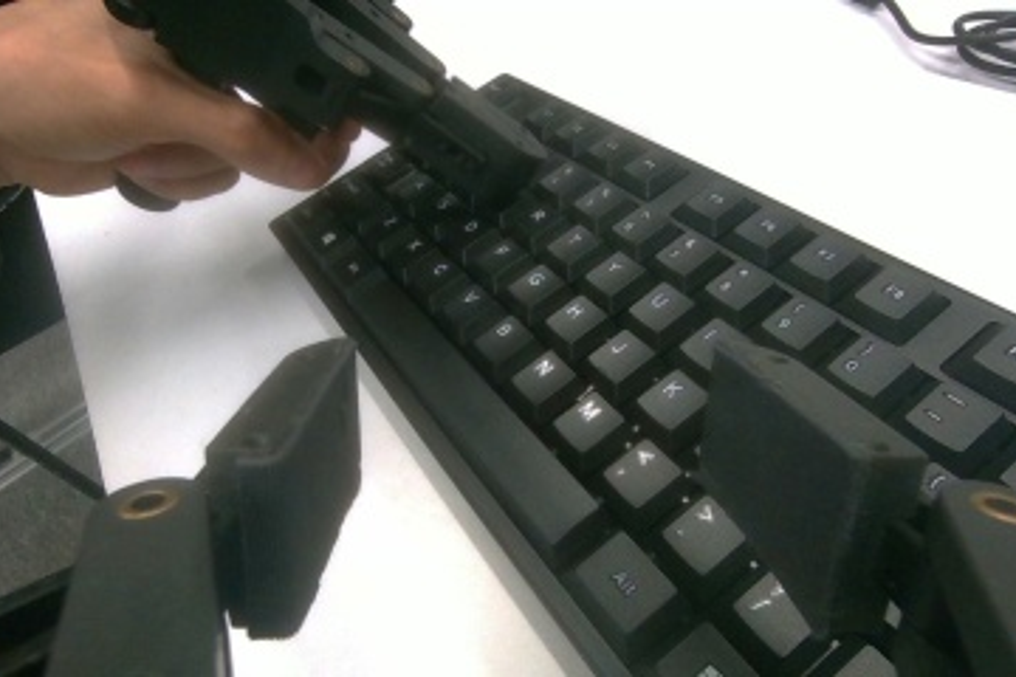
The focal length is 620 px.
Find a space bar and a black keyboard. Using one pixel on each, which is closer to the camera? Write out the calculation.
Space bar: at (540, 495), depth ≈ 14.6 cm
Black keyboard: at (537, 317), depth ≈ 18.3 cm
Depths: 14.6 < 18.3
Answer: space bar
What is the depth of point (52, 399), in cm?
125.1
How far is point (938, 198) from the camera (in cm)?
19.6
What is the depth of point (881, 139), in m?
0.22
